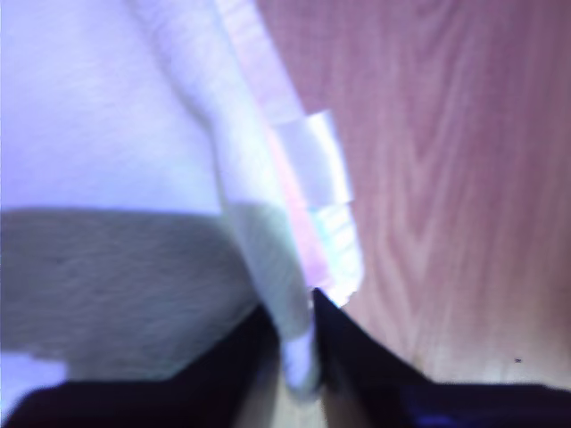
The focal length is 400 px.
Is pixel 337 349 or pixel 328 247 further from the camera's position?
pixel 328 247

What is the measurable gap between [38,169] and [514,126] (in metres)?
0.21

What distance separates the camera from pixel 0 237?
4.04 inches

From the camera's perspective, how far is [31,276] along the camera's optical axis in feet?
0.35

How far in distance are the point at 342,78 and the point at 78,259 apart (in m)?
0.11

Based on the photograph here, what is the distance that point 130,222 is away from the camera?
0.377 ft

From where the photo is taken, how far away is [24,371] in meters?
0.11

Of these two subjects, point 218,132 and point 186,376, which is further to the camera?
point 218,132

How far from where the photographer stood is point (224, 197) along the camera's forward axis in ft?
0.40

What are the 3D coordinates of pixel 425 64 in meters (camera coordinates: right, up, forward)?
(0.057, 0.065, 0.174)

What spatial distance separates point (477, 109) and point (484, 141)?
0.02 metres

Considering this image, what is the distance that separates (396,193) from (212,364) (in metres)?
0.12

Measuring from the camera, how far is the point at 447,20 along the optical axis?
0.18 metres

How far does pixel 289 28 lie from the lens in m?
0.14

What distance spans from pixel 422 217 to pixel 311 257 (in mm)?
67

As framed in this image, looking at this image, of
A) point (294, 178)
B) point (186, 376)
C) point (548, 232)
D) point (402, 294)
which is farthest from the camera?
point (548, 232)

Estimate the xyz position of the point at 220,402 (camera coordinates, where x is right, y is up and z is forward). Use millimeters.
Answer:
(-11, -28, 62)

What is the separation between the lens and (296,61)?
145mm

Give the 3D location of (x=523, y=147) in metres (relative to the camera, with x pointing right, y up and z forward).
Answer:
(0.121, 0.036, 0.213)

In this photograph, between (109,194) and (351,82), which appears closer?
(109,194)

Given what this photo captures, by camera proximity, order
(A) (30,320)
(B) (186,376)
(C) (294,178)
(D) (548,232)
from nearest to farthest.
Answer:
(B) (186,376) < (A) (30,320) < (C) (294,178) < (D) (548,232)

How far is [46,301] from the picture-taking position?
0.11 m

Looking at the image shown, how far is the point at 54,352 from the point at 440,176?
164 mm
